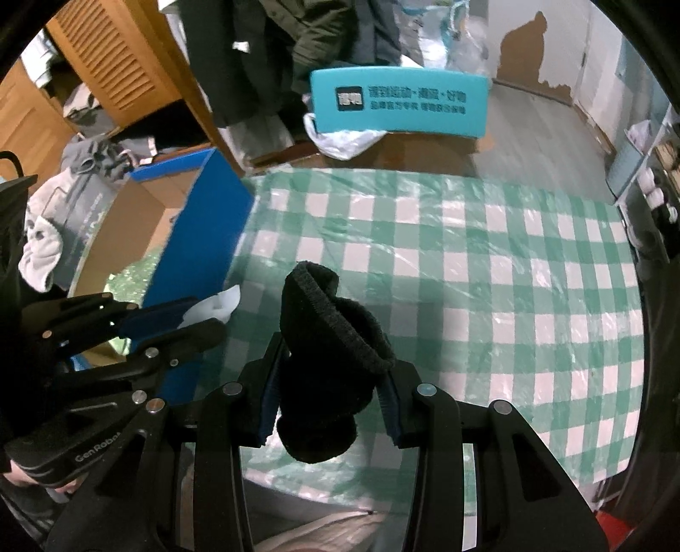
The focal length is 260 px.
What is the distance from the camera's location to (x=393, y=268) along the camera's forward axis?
0.961ft

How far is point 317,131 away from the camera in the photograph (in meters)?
0.480

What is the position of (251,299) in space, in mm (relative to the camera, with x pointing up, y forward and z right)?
(-28, 294, -89)

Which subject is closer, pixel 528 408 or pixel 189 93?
pixel 528 408

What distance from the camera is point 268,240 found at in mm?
320

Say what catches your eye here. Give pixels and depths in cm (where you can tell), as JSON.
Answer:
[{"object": "wooden cabinet", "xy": [114, 72]}, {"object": "black knitted sock", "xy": [329, 339], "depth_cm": 8.8}, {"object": "foam strip", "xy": [214, 303], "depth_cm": 14.4}]

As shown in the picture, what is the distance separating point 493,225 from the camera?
279mm

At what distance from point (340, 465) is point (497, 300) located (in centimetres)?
24.2

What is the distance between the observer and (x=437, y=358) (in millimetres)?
246

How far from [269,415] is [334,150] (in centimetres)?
51.0

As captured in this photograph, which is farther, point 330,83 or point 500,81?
point 500,81

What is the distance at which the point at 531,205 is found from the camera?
0.267m

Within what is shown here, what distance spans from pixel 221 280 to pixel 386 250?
20.6 centimetres

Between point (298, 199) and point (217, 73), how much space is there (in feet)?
1.384

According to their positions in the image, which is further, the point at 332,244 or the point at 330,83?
the point at 330,83

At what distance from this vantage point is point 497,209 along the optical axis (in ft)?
0.920

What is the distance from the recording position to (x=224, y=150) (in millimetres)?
802

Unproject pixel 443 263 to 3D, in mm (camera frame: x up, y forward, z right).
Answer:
(14, 283, 132)
